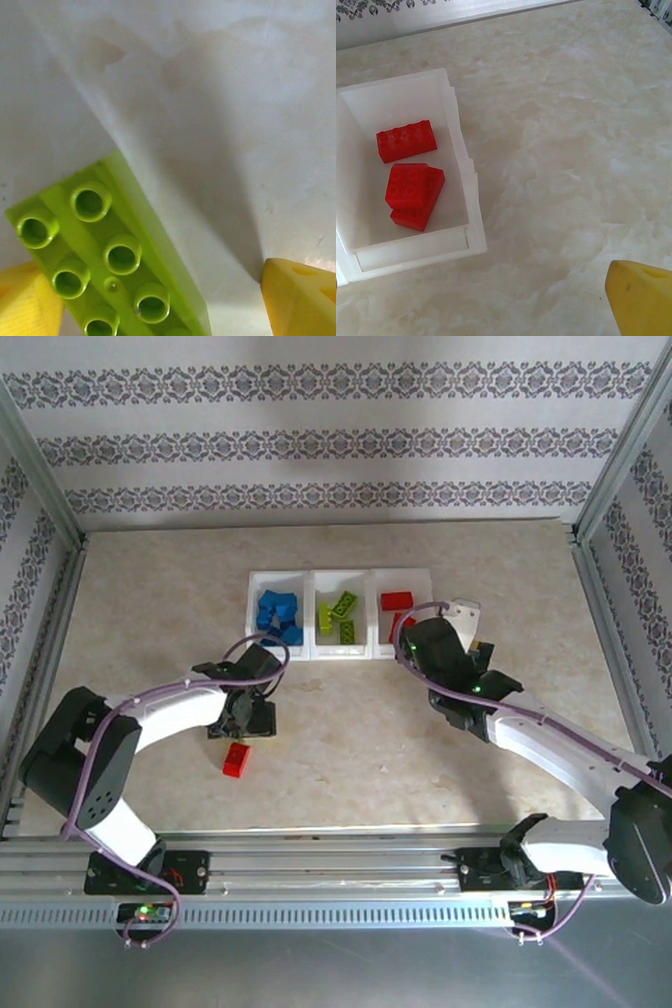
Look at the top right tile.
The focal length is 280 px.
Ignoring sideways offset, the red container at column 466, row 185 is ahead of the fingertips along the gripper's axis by 4.7 inches.
